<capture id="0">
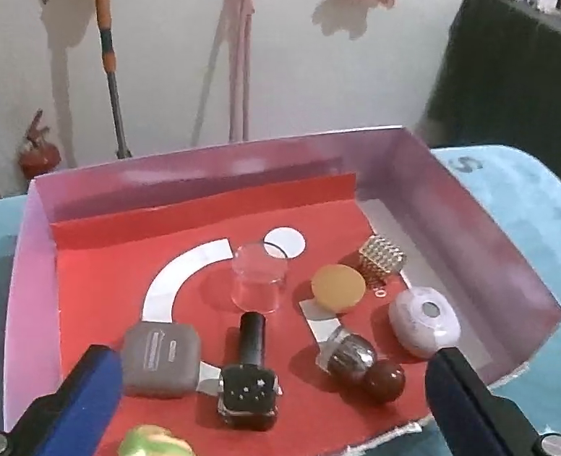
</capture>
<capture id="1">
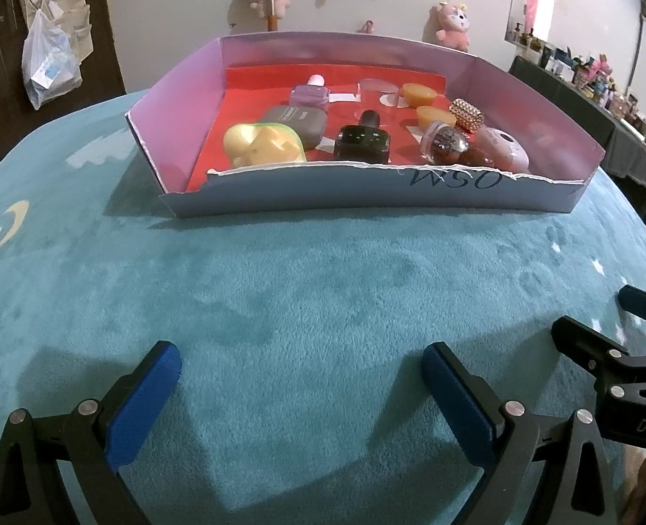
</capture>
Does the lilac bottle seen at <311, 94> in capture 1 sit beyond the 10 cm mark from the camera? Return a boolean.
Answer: True
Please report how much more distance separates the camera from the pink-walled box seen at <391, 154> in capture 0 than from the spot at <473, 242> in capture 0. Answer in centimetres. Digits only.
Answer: 7.8
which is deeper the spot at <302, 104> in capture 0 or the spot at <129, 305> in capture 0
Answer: spot at <302, 104> in capture 0
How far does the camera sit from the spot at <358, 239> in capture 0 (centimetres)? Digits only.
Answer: 36.2
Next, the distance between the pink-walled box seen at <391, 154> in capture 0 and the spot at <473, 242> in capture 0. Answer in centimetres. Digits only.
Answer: 11.9
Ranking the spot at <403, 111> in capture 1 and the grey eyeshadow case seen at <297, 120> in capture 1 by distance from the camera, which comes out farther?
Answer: spot at <403, 111> in capture 1
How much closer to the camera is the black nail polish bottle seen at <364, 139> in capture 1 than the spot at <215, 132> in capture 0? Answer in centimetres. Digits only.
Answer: 122.1
